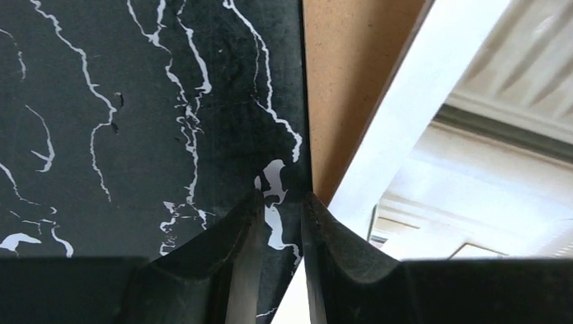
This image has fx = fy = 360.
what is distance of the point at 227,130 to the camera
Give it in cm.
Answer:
13.0 cm
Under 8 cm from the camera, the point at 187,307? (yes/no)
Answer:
yes
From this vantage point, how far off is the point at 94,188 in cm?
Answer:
13.8 cm
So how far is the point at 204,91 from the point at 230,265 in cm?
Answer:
6.7 cm
